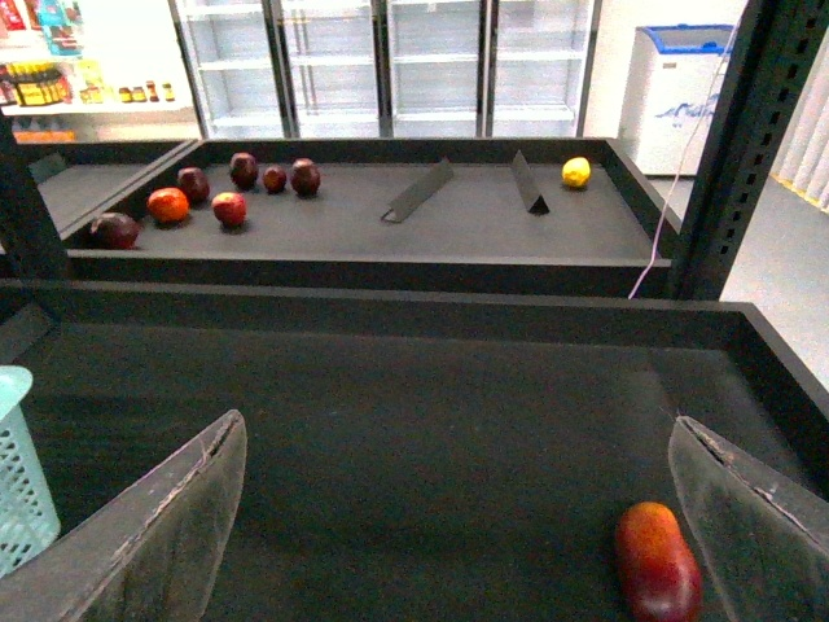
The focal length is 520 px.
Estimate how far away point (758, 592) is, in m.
0.078
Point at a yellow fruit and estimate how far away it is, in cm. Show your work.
Pixel: (575, 172)
Opposite edges: (576, 157), (576, 189)
Apparent span = 189 − 157 = 32 px
Real span ≈ 8.2 cm
Distance from the camera = focal length × real span ÷ apparent span = 520 × 8.2 ÷ 32 = 133.2 cm
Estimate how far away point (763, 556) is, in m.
0.077
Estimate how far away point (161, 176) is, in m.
1.276
